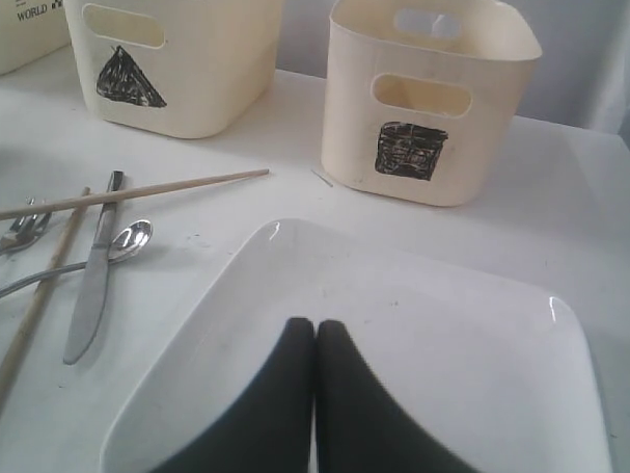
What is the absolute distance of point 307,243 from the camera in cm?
39.6

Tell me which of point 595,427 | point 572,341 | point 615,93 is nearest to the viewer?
point 595,427

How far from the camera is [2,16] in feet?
1.833

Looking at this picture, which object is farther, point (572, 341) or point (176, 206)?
point (176, 206)

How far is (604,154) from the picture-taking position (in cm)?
61.5

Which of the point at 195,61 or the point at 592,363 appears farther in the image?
the point at 195,61

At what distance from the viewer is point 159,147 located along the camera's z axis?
517 millimetres

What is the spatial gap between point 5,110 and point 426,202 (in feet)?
1.467

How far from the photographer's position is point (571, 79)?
71.4cm

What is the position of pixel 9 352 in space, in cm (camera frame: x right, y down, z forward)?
(-17.7, 6.7, 30.3)

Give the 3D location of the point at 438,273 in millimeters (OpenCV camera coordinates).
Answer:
(93, 28, 389)

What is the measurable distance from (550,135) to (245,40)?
39.6 cm

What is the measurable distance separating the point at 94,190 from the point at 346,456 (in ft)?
1.417

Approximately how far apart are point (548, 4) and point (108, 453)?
2.309ft

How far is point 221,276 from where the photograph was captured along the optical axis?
354 millimetres

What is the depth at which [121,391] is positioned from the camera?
293 mm

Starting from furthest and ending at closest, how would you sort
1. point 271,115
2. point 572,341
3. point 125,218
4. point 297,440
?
point 271,115 > point 125,218 > point 572,341 > point 297,440

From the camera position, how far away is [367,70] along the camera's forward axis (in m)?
0.401

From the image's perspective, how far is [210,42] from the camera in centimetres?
46.1

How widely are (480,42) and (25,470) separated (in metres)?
0.562

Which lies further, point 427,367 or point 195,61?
point 195,61

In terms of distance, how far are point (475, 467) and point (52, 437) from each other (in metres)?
0.220

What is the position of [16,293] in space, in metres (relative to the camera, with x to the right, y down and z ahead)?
(-0.197, 0.037, 0.342)
